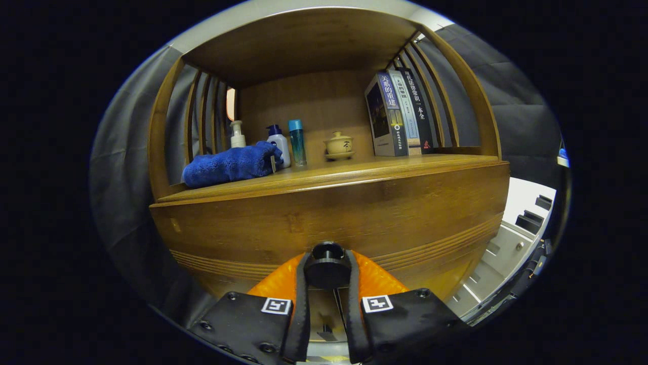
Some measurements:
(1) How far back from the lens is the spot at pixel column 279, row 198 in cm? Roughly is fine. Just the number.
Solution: 15
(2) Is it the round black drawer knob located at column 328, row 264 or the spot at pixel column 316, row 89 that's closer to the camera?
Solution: round black drawer knob located at column 328, row 264
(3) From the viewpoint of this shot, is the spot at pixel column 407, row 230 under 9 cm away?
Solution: nope
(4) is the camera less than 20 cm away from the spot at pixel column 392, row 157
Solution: nope
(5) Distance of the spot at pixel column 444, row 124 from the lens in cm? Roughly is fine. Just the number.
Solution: 27
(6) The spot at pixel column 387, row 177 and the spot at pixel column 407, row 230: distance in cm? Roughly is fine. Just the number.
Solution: 7
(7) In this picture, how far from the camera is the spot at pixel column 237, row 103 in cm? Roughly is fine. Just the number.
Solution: 44
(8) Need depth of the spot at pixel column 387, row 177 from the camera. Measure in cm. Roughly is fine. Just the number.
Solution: 15
